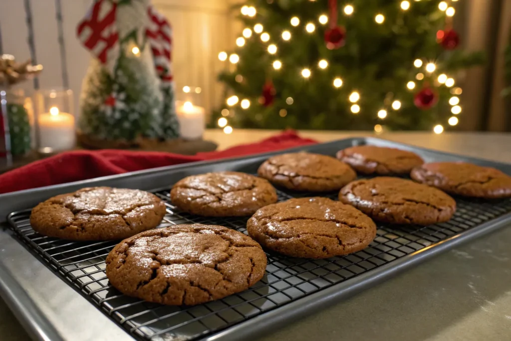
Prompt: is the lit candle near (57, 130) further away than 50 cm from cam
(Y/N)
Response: Y

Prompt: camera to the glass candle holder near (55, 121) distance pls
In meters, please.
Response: 1.136 m

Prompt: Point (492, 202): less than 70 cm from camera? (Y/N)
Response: N

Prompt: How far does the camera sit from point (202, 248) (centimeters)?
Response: 74.1 cm

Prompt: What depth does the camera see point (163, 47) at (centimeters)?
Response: 116.3 cm

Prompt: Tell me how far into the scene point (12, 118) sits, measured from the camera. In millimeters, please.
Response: 1076 mm

